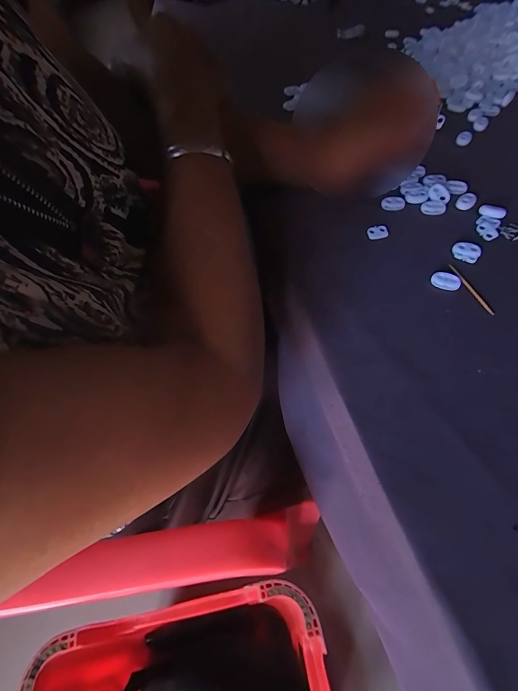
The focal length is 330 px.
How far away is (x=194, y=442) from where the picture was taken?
0.16 meters

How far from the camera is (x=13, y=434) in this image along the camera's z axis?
0.10 meters

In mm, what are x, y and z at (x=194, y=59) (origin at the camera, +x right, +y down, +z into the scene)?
(-160, -708, 826)

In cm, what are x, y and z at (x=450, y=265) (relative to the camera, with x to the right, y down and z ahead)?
(16.8, -7.0, 29.1)

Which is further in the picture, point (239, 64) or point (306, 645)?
point (239, 64)

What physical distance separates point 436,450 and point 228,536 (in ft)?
0.48

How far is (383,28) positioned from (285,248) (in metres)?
0.57

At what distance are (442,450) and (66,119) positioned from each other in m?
0.28

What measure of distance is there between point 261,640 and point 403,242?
620 mm

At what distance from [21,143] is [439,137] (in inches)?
17.24

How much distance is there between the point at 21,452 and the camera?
103mm

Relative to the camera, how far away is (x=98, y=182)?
183 mm

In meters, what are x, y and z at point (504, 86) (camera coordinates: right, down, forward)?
(0.331, -0.349, 0.450)

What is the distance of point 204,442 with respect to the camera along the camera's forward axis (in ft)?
0.55

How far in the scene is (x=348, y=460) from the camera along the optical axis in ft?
0.76

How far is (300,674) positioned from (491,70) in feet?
2.97

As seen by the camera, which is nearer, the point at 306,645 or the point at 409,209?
the point at 409,209

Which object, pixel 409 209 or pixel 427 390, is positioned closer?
pixel 427 390

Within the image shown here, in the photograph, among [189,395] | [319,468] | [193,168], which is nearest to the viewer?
[189,395]

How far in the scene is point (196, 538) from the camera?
21.6 centimetres

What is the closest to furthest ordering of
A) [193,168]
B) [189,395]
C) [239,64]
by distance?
[189,395], [193,168], [239,64]

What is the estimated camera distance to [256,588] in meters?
0.39

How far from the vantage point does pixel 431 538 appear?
187 millimetres
